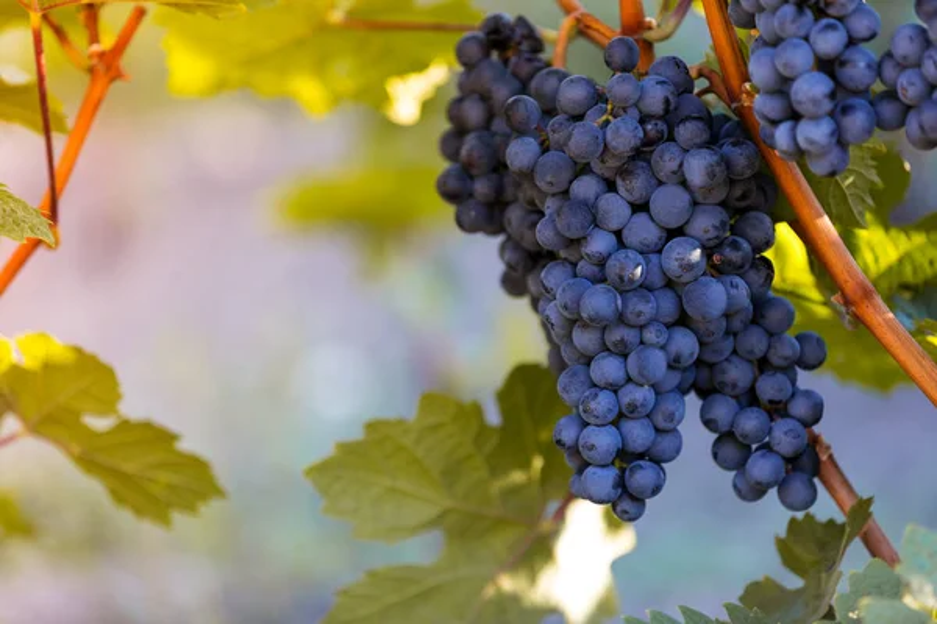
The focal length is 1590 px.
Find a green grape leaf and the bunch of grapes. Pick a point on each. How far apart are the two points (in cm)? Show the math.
Green grape leaf: pixel (139, 467), depth ~ 67.4 cm
Bunch of grapes: pixel (641, 269), depth ~ 52.3 cm
Gap in the image plane ~ 21.2 cm
Depth gap = 67.4 - 52.3 = 15.1 cm
Straight-line distance = sqrt(gap in the image plane**2 + depth gap**2) = sqrt(21.2**2 + 15.1**2) = 26.0 cm
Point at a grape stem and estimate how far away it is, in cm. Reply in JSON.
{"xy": [44, 113], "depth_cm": 60.2}
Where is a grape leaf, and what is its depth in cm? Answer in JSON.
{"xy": [444, 467], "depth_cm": 67.9}
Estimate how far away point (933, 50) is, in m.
0.47
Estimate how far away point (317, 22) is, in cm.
74.2
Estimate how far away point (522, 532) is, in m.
0.68
